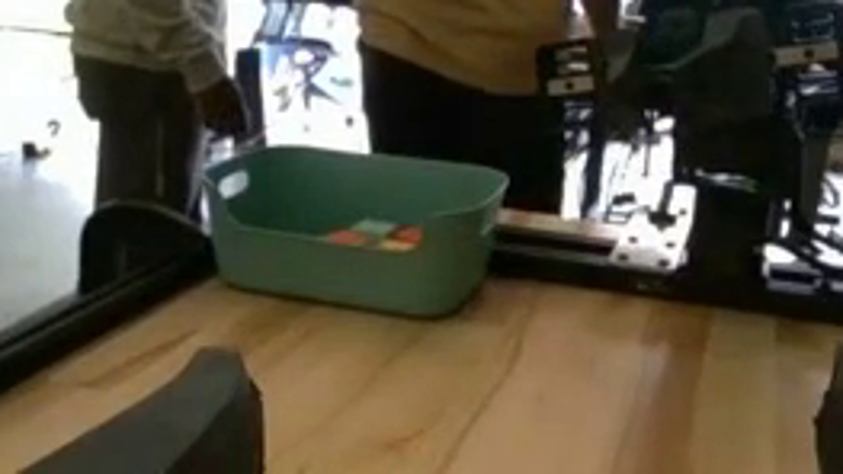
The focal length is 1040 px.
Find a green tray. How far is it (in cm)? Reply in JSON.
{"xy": [286, 193], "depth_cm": 83.4}
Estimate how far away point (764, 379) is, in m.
0.601
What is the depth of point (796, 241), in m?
0.748
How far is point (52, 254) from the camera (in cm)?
309.1
